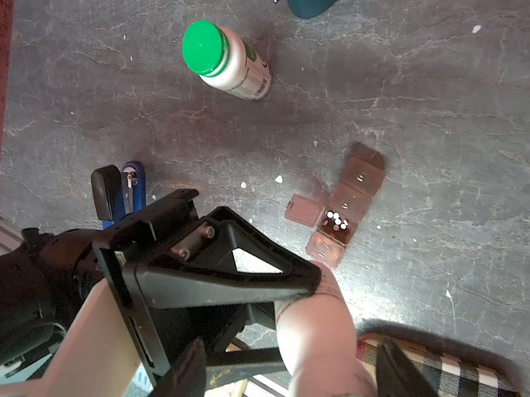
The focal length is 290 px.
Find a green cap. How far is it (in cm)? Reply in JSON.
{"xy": [204, 38], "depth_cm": 24.2}
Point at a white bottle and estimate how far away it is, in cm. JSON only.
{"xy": [227, 63], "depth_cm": 25.3}
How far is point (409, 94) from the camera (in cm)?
29.5
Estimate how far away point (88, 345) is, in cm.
12.4
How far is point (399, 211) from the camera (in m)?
0.309
